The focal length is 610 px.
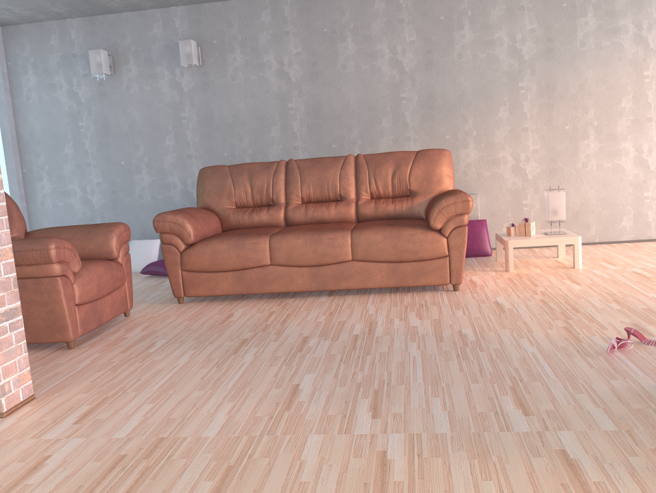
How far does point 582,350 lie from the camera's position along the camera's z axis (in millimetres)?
2679

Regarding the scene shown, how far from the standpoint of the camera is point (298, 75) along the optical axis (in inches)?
223

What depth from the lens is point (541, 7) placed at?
5.33 metres

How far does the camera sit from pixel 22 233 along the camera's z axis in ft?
12.9

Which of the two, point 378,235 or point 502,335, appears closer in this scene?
point 502,335

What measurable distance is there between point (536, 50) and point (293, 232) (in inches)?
114

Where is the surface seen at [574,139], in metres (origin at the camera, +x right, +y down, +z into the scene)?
(2.20, -0.96, 5.44)

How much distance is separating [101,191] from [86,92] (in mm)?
965

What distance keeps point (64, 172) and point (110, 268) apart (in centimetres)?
284

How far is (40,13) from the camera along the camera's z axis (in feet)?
18.4

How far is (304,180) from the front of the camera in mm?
4761

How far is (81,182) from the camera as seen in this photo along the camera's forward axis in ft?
20.0

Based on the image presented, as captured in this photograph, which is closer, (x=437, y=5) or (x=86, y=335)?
(x=86, y=335)

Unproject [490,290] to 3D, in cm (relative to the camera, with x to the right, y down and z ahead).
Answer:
(107, 29, 399)

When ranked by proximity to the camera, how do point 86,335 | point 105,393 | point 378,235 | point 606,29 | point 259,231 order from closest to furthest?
point 105,393 < point 86,335 < point 378,235 < point 259,231 < point 606,29

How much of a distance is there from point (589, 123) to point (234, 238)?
3373 millimetres

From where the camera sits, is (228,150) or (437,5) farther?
(228,150)

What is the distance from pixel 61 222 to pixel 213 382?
4.27 meters

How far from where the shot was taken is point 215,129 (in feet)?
19.2

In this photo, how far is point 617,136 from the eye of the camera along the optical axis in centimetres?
540

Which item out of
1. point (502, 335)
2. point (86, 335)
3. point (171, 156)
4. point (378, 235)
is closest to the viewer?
point (502, 335)

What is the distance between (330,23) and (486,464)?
15.3ft

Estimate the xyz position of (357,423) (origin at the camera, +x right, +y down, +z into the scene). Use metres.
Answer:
(0.10, 0.61, 2.10)
